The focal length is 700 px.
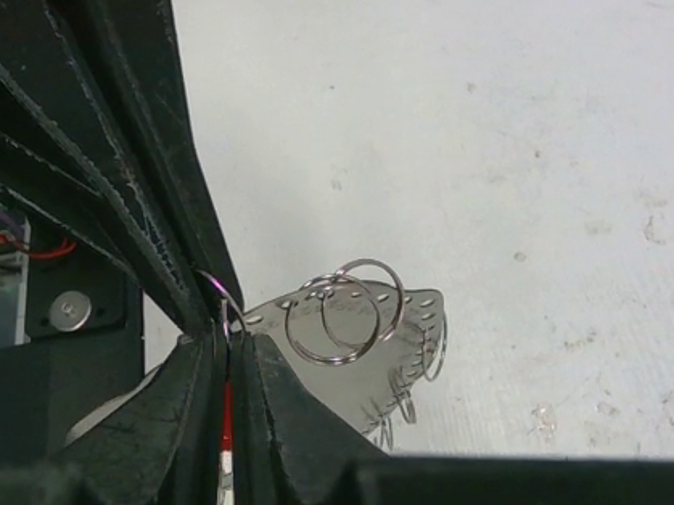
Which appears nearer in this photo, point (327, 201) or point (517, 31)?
point (327, 201)

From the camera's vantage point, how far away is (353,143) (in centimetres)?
49.6

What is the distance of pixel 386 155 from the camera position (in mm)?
488

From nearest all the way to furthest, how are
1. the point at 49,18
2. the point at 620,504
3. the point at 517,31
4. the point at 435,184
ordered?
the point at 620,504
the point at 49,18
the point at 435,184
the point at 517,31

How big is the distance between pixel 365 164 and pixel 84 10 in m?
0.358

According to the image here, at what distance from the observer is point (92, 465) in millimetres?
75

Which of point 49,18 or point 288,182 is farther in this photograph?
point 288,182

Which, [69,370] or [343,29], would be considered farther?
[343,29]

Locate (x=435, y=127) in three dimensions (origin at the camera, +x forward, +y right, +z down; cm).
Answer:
(49.5, 6.6, -8.6)

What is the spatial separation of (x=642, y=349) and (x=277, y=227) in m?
0.227

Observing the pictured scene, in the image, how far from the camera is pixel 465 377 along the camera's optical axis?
41.0 centimetres

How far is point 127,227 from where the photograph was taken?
0.145m

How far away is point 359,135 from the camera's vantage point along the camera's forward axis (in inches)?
19.65

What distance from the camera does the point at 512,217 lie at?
45.6 centimetres

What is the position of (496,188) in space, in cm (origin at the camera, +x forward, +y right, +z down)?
(46.7, 10.0, -4.1)

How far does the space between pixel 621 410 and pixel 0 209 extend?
1.409 feet

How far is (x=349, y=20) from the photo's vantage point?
55.5 centimetres

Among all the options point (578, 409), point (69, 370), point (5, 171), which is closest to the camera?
point (5, 171)

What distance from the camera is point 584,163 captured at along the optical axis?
0.470 m

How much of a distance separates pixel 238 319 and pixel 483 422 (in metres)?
0.267

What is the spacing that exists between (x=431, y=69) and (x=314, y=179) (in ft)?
0.403

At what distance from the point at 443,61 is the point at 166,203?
411 millimetres

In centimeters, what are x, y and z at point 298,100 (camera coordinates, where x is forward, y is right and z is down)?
(52.0, -3.0, -11.2)
